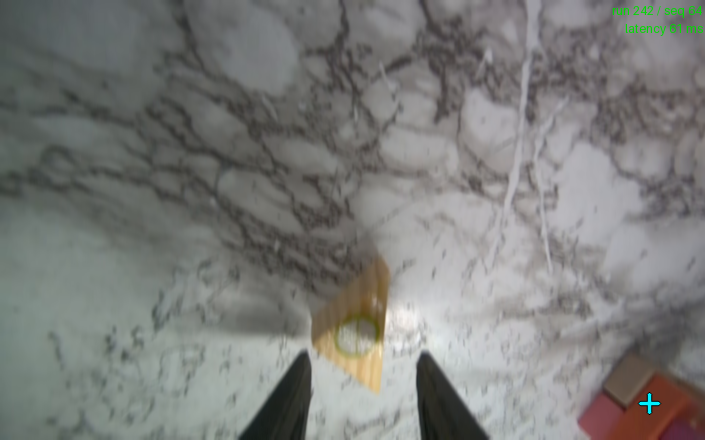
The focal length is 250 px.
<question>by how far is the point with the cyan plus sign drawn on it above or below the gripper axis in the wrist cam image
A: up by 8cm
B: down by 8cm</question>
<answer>B</answer>
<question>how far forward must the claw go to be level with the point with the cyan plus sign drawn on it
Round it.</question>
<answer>3cm</answer>
